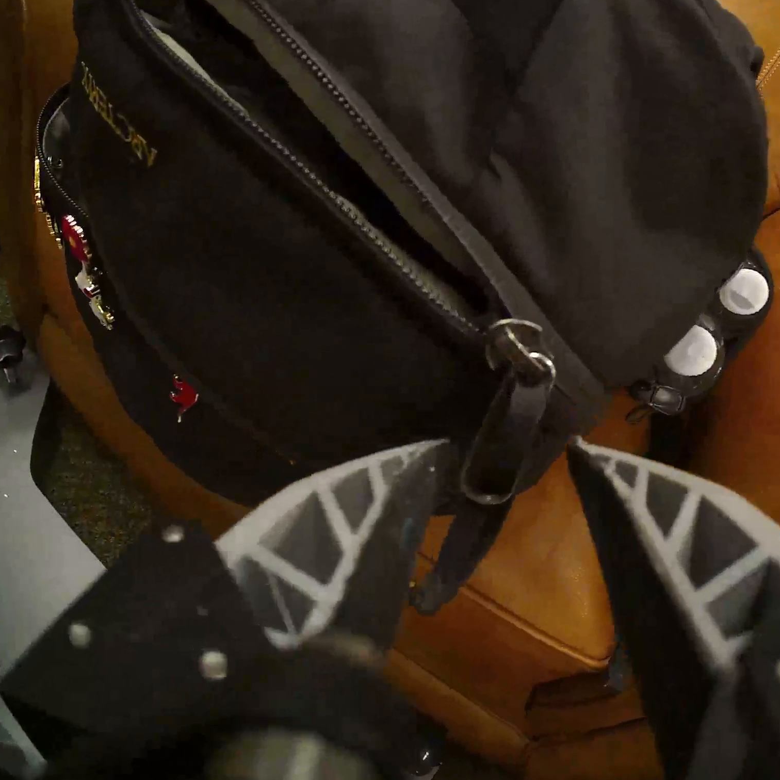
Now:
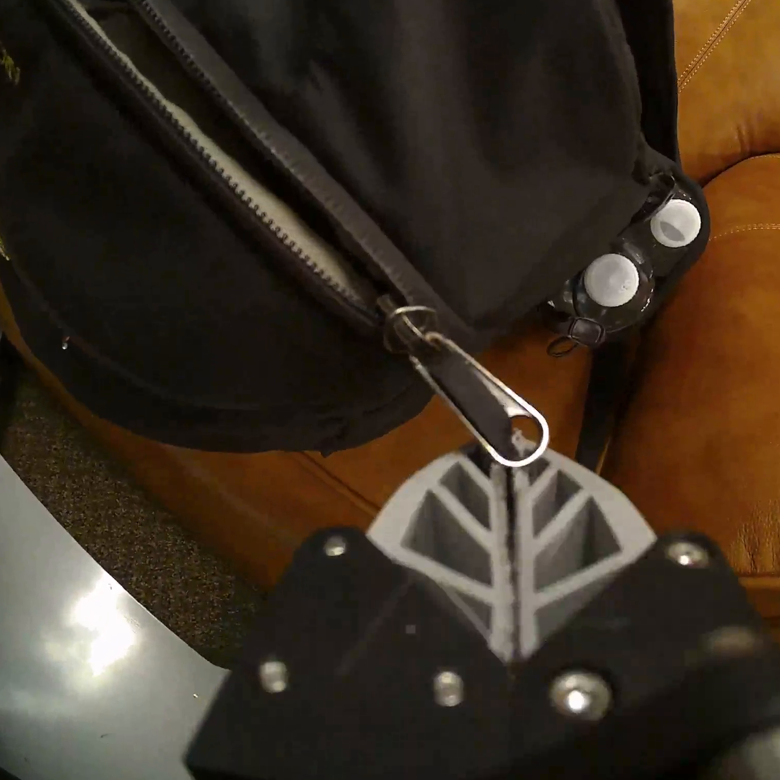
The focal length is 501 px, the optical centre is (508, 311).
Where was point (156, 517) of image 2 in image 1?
hidden
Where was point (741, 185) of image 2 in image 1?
out of view
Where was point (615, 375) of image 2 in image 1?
[671, 434]
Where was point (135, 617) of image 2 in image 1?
hidden
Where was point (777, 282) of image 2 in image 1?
out of view
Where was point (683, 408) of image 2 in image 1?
[749, 476]
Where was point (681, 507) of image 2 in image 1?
hidden
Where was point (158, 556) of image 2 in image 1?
hidden
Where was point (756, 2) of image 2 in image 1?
out of view
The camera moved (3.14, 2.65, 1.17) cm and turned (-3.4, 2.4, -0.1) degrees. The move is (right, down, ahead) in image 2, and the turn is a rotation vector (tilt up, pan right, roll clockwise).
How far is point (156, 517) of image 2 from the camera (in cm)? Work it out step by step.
Same point in image 1: hidden, so can't triangulate
Estimated depth ≈ 59.0 cm
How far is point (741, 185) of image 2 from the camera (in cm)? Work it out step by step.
Same point in image 1: out of view, so can't triangulate
Estimated depth ≈ 58.9 cm
